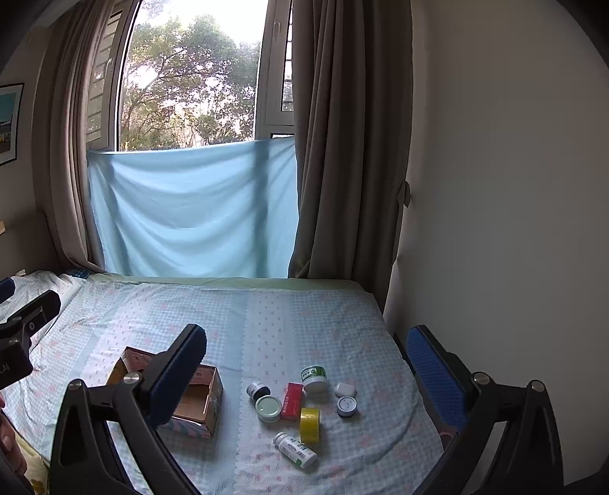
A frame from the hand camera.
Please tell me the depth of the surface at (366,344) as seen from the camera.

Estimated at 29.3 in.

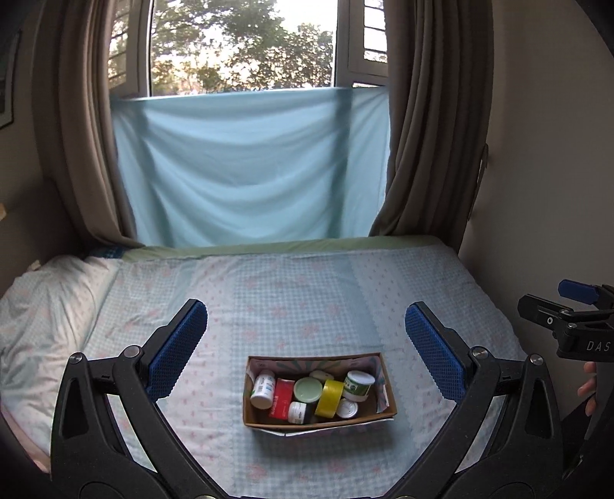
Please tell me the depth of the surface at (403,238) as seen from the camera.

Estimated at 40.3 in.

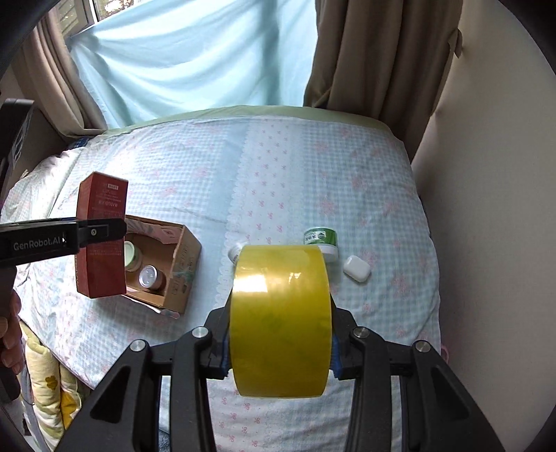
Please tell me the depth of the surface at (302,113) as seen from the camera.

Estimated at 25.9 in.

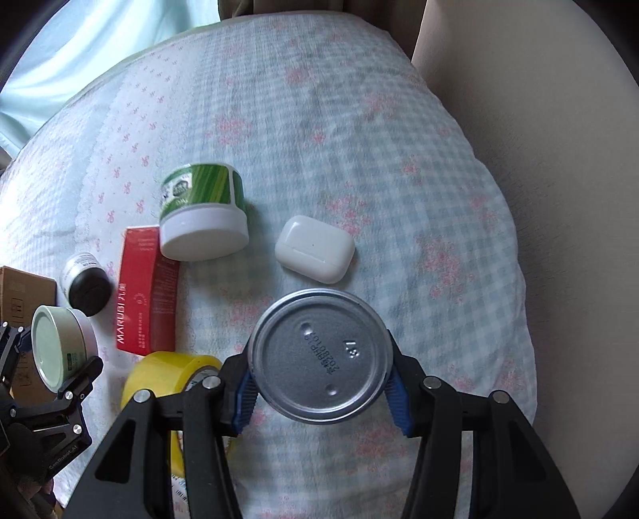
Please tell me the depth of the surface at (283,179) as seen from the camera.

Estimated at 8.2 in.

